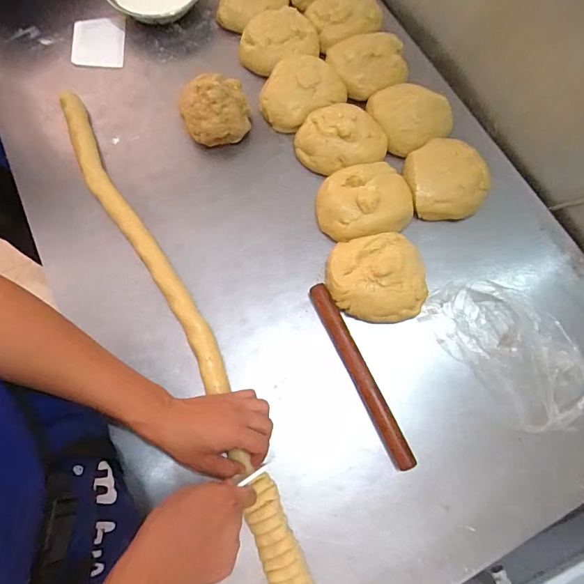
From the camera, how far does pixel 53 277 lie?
64.2 cm

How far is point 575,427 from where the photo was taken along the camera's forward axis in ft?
1.78

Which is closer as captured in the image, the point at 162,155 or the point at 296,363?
the point at 296,363

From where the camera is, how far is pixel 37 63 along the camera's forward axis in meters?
0.76

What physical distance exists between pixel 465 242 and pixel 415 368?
228 mm

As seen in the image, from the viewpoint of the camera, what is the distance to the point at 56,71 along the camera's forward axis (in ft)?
2.43

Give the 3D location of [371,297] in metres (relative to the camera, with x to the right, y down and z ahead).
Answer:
(0.114, 0.008, 0.561)

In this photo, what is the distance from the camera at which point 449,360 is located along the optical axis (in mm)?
576

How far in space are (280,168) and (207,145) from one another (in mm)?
131

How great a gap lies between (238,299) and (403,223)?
287mm

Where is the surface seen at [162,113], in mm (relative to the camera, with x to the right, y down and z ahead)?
(-230, -317, 693)

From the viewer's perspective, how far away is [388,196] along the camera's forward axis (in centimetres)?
60.1

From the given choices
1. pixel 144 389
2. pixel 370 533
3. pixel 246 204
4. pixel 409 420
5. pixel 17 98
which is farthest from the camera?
pixel 17 98

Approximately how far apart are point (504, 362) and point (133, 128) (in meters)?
0.71

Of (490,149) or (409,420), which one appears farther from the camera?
(490,149)

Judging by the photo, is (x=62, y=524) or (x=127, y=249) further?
(x=127, y=249)

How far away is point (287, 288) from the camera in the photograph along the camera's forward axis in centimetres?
60.8

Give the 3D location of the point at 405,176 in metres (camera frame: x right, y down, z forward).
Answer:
(0.184, -0.187, 0.632)

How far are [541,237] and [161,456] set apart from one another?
2.204 ft

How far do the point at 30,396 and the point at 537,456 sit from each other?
62.5 cm

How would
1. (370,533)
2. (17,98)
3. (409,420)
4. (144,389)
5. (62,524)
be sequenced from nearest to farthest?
(62,524) < (144,389) < (370,533) < (409,420) < (17,98)

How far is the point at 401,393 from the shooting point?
57.7 centimetres

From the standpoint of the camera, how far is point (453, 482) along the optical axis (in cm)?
52.4
